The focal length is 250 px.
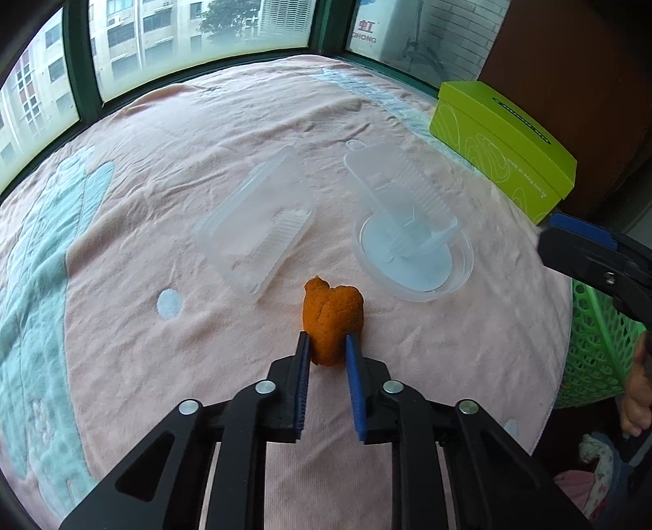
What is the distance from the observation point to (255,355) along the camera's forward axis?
0.427ft

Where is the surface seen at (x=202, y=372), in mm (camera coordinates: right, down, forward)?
(-68, 53, 120)

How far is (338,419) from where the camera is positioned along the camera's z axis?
0.119 meters

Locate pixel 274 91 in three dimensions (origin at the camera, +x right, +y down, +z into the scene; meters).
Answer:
(-0.079, -0.285, 0.303)

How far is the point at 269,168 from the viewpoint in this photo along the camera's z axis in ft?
0.447

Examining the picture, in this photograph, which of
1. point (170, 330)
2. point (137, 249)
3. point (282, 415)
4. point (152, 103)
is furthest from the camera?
point (152, 103)

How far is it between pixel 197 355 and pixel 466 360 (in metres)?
0.169

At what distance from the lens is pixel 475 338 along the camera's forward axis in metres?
0.151

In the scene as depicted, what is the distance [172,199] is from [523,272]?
1.078 ft

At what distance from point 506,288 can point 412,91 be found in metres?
0.470

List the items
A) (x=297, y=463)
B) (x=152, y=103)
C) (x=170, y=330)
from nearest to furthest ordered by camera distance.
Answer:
(x=297, y=463) < (x=170, y=330) < (x=152, y=103)

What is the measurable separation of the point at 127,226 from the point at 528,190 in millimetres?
427

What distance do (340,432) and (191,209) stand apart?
0.186 meters

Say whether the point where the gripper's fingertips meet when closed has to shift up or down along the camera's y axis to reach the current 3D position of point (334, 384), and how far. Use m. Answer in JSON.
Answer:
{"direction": "down", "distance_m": 0.024}

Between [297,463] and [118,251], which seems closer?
[297,463]

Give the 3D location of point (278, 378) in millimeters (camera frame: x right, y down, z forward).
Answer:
(-18, 38, 87)

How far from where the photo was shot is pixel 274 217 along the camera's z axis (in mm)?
178

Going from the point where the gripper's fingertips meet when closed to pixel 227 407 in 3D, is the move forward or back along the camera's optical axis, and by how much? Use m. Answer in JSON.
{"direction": "back", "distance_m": 0.057}

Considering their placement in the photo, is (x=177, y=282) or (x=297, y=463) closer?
(x=297, y=463)

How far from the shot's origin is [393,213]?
197mm

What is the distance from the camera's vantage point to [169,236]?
6.24 inches

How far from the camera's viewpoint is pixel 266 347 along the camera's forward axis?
0.133 metres

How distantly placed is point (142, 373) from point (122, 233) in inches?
4.56

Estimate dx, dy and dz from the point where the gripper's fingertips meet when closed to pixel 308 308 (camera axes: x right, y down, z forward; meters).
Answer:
(-0.009, -0.019, 0.001)

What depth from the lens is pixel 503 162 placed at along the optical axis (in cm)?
23.4

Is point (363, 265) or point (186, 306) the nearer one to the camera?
point (186, 306)

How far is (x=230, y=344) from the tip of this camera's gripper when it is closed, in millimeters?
54
